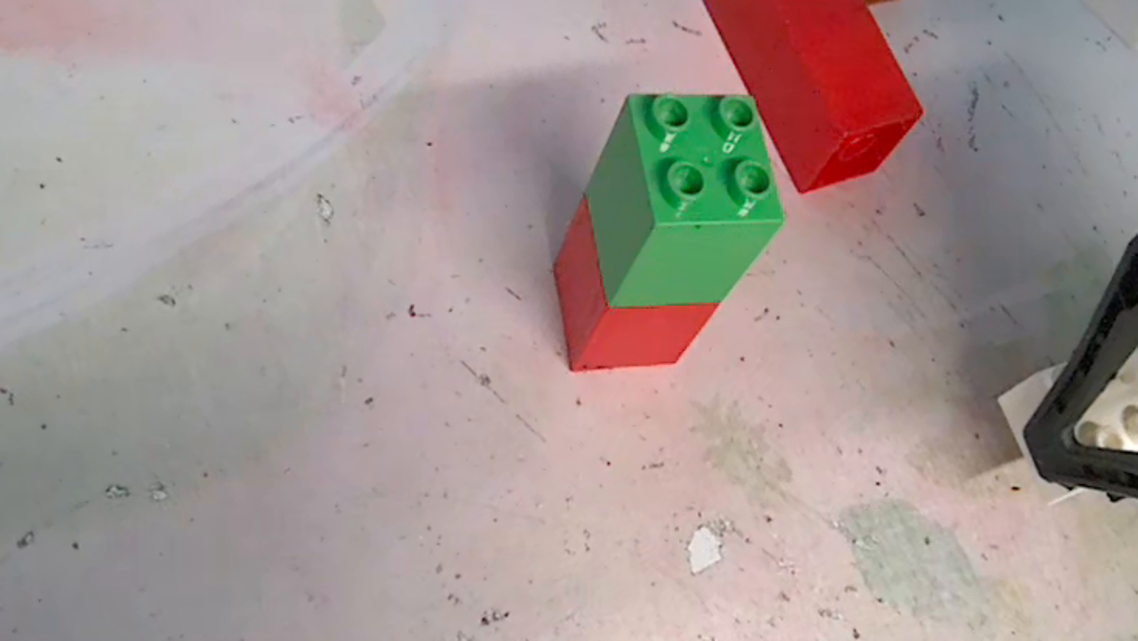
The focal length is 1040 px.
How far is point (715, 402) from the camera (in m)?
0.301
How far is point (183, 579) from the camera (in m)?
0.246
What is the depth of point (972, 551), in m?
0.310
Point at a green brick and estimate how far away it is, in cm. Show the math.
Location: (682, 191)
Opposite edges: (681, 97), (687, 303)
Apparent span = √((687 - 681)² + (303 - 97)²) = 206 px
Actual span ≈ 4.8 cm
Depth = focal length · actual span / apparent span = 1040 · 4.8 / 206 = 24.2 cm
